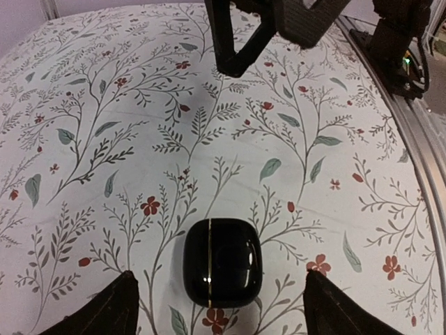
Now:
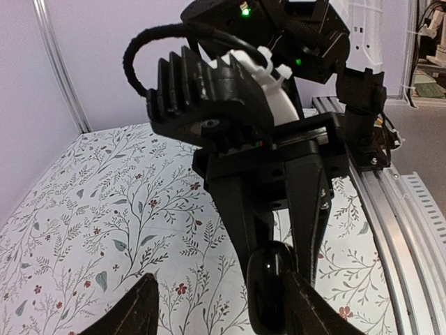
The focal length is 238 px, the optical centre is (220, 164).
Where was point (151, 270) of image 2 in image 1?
[105, 174]
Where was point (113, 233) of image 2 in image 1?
[59, 120]
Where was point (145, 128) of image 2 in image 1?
[125, 9]
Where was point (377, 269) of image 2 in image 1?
[422, 210]
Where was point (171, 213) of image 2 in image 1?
[144, 94]
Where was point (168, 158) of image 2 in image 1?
[149, 35]
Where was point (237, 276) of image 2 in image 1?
[244, 191]
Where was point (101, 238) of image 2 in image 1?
[42, 128]
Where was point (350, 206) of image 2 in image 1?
[386, 126]
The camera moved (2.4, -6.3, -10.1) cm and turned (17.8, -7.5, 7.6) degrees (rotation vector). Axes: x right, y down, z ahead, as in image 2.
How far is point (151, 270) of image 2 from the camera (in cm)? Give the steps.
Match in image 1: (105, 174)
Lens distortion: too large to triangulate
Depth ≈ 27.5 cm
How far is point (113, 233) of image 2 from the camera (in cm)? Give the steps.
Match in image 1: (59, 120)
Lens distortion: too large to triangulate
Depth ≈ 33.3 cm
